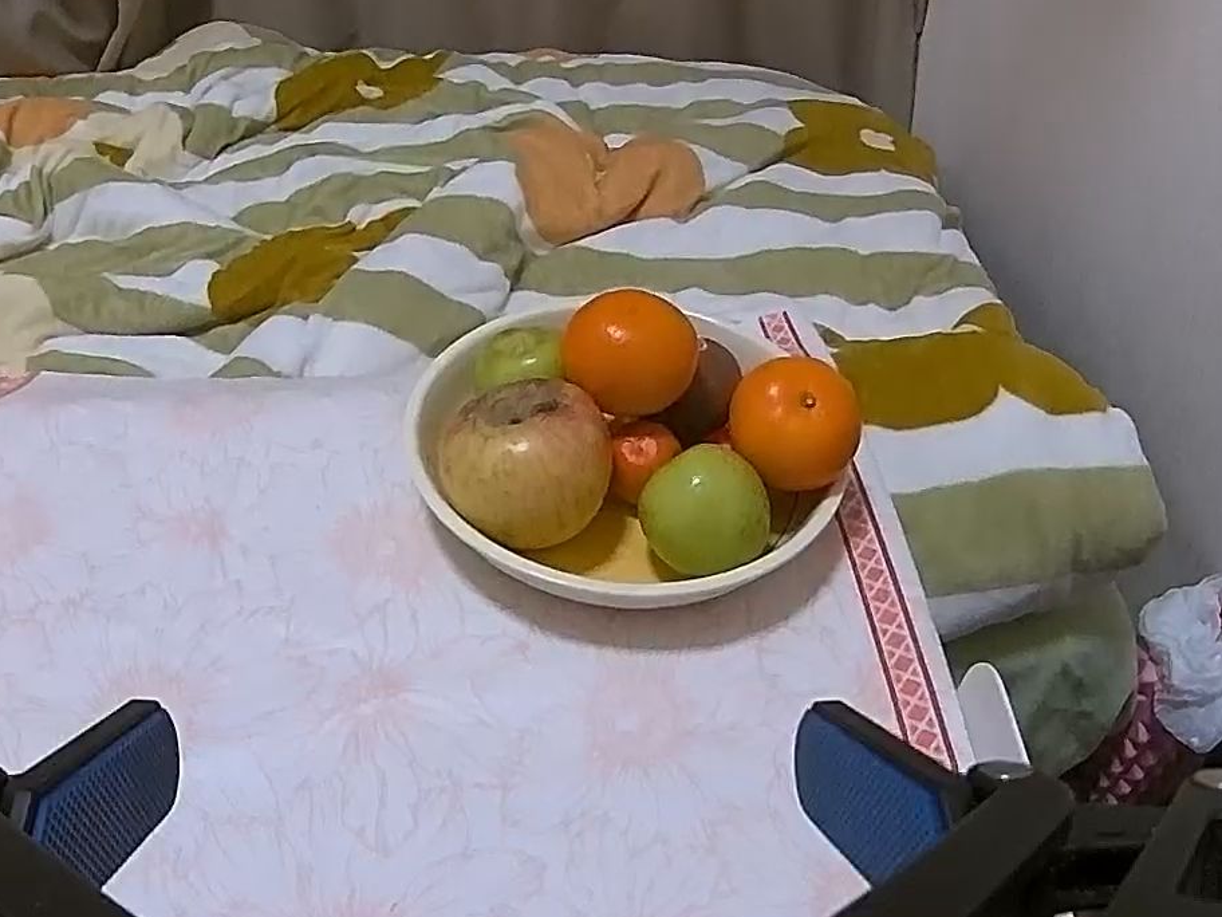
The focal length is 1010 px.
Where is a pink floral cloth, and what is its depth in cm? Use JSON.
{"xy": [332, 590], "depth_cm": 42.5}
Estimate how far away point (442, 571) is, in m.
0.43
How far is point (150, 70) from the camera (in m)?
1.32
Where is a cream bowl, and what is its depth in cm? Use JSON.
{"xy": [574, 577], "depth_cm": 38.2}
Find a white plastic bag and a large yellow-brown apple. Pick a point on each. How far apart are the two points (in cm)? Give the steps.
White plastic bag: pixel (1210, 650), depth ≈ 67.4 cm
Large yellow-brown apple: pixel (523, 463), depth ≈ 39.1 cm
Gap in the image plane ≈ 62.4 cm
Depth gap = 67.4 - 39.1 = 28.3 cm
Total distance = sqrt(gap in the image plane^2 + depth gap^2) = sqrt(62.4^2 + 28.3^2) = 68.5 cm
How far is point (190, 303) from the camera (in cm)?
89.9
